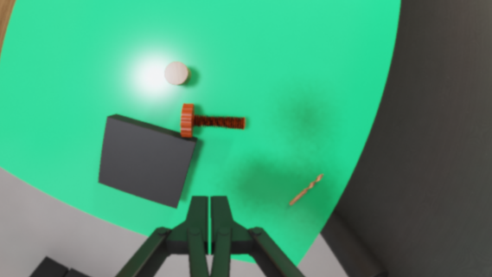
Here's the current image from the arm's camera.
Does the ray from the fingers go within 0.05m of the cylinder at pixel (177, 74)? Return JSON. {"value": false}
Give me the in-plane correction for aiming the gripper at the bolt at pixel (206, 120). (Unit: meters) Return JSON. Use signs: + is left and down. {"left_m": 0.004, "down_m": -0.008}
Work out where to send the fingers, relative to themselves, to reach point (336, 114). (Unit: meters) Return JSON. Count left and down and forward as positive. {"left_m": -0.172, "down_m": -0.013, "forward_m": 0.154}
Can you confirm the box at pixel (144, 159) lies to the right of the end effector? Return JSON. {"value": false}
How far are the pincers' tips from the drill bit at pixel (305, 190), in meters? Return JSON. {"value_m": 0.210}
